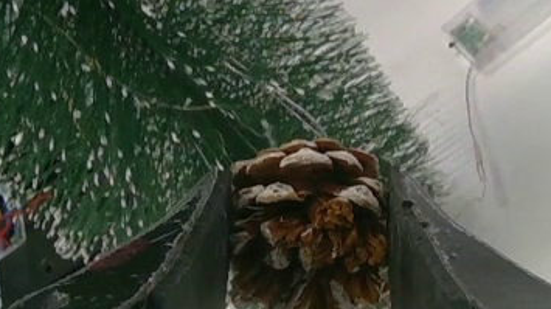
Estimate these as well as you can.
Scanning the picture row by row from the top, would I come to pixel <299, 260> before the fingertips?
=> no
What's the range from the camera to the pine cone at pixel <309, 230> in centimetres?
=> about 12.8 cm
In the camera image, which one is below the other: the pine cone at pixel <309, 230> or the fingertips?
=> the pine cone at pixel <309, 230>
